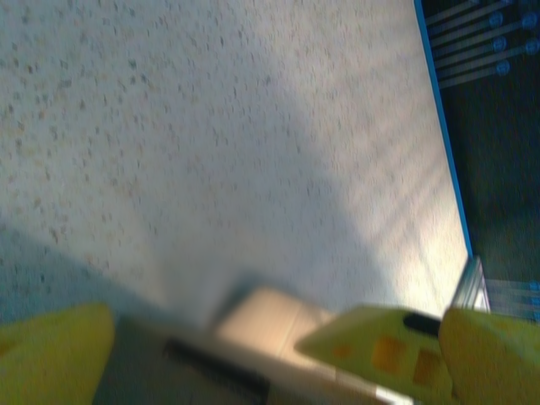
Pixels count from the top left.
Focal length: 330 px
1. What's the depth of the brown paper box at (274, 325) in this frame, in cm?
23.4
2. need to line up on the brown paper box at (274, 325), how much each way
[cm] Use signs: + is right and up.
(0.0, -11.2)
